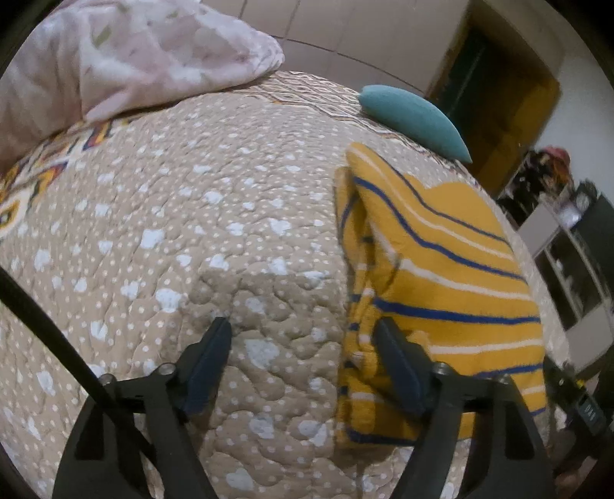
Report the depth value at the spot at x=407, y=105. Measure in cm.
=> Around 56.9 centimeters.
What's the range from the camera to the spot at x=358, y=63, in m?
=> Around 1.425 meters.
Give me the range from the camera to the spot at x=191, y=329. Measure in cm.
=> Around 11.0 centimeters.
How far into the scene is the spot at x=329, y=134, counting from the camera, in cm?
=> Around 37.0 centimeters.
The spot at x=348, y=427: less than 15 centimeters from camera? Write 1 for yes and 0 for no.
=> 1
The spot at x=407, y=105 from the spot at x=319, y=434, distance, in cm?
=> Around 79.9 centimeters.
